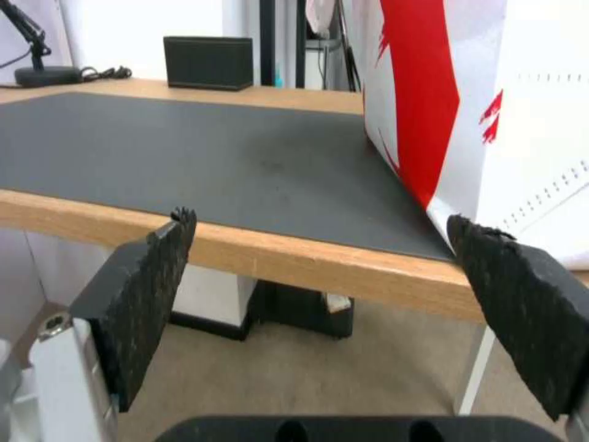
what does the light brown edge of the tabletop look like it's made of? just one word wood
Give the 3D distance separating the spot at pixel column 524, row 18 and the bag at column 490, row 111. Roughly 3.7 centimetres.
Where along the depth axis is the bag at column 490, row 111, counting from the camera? Its depth is about 16.8 centimetres.
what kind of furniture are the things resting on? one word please table
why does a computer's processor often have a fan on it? the fan blows heat away so the processor doesn't get too hot.
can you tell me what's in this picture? a gripper's two dark, rough-textured fingers are in front of a wood-edged table with a dark top, with a red and white bag-like item on the right and a black box toward the back.
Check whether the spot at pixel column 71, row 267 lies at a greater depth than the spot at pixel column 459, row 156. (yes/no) yes
